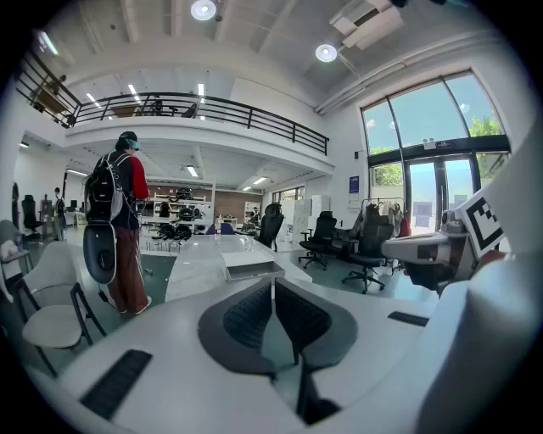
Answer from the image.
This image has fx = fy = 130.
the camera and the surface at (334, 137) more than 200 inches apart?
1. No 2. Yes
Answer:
1
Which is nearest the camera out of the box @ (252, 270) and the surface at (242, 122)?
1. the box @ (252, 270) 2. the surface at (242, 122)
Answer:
1
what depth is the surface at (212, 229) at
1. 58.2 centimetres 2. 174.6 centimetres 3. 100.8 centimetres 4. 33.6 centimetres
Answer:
2
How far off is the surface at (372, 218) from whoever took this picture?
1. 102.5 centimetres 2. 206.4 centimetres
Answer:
2
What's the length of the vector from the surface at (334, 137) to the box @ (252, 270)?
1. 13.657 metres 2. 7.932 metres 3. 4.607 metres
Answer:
3
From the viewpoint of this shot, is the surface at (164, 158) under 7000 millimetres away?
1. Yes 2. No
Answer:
1
